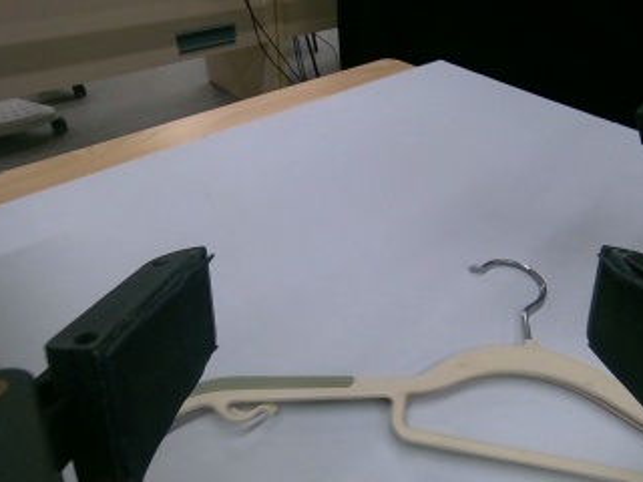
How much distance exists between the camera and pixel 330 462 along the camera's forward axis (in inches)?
8.44

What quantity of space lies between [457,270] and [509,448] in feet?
0.43

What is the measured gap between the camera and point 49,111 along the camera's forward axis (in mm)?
1666

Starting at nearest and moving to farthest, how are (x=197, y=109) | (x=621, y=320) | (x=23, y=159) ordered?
1. (x=621, y=320)
2. (x=23, y=159)
3. (x=197, y=109)

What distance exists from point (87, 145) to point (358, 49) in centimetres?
104.2

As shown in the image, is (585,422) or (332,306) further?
(332,306)

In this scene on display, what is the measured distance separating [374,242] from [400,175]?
0.10m

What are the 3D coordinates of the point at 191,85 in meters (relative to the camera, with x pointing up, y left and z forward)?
(0.726, 0.599, 2.082)

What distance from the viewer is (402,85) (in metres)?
0.58

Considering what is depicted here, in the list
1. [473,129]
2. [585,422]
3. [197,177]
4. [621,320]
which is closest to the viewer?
[621,320]

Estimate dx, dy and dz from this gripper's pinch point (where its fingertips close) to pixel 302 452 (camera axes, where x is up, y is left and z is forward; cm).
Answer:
(-9.8, 2.8, 10.6)

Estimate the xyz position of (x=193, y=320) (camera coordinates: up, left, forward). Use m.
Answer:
(-0.016, 0.025, 0.088)

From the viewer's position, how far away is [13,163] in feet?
5.13

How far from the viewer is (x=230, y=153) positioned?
442mm

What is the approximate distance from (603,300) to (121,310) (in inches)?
3.47

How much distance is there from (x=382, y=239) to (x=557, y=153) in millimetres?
243

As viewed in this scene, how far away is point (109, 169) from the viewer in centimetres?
42.1

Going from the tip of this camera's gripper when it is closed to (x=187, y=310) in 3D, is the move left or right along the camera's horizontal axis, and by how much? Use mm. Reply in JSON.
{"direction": "left", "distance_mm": 44}

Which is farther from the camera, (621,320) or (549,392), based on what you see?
(549,392)

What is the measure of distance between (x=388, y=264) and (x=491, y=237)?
9.1cm

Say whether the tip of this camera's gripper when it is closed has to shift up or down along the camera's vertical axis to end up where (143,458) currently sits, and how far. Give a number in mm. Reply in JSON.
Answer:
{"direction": "down", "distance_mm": 27}

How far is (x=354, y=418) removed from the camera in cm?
23.1

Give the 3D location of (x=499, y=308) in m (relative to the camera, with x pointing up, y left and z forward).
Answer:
(-0.046, -0.121, 0.287)

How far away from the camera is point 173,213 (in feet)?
1.21

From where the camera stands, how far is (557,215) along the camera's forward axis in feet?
1.19

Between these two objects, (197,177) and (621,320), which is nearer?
(621,320)

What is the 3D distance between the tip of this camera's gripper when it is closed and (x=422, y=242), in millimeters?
235
